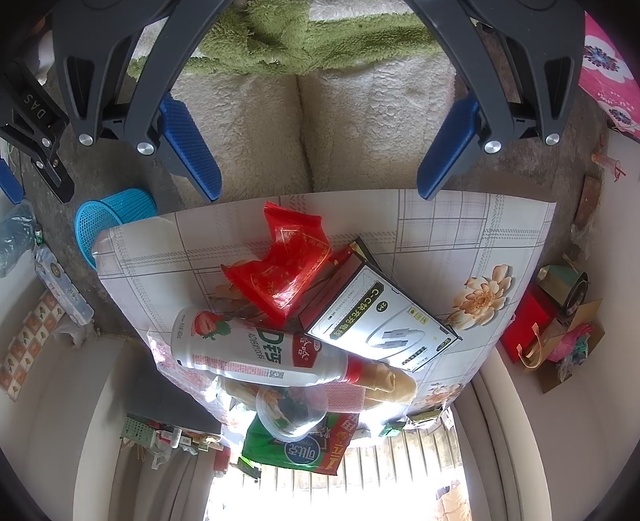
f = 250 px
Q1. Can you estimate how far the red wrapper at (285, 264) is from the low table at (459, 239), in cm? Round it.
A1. About 17 cm.

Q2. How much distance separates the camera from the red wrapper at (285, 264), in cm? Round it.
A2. About 19 cm.

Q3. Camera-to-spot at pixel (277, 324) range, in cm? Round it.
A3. About 22 cm.

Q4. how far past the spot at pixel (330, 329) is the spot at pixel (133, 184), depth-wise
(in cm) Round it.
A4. About 40 cm.

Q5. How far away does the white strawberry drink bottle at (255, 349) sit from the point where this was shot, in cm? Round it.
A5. About 22 cm.

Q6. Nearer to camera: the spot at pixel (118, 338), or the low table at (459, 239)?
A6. The low table at (459, 239).

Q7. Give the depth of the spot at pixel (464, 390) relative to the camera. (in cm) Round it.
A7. About 108 cm.

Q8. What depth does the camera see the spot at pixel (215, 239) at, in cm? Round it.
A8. About 21 cm.

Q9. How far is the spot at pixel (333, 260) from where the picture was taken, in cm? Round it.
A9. About 22 cm.

